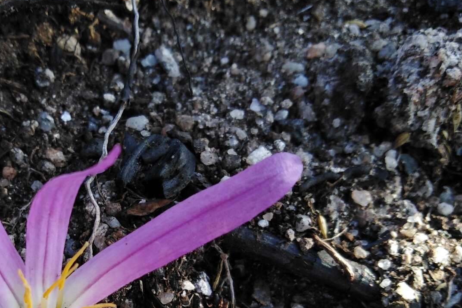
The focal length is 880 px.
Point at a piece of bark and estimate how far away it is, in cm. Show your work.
Position in the image: (305, 263)
Edges: (227, 235), (379, 291)
Size in pixels = √((379 - 227)² + (291 - 235)²) = 162 px
Actual size ≈ 2.2 cm
Depth = focal length · actual size / size in pixels = 880 · 2.2 / 162 = 12.0 cm
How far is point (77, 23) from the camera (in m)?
0.130
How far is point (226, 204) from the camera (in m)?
0.099
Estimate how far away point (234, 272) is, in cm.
12.0
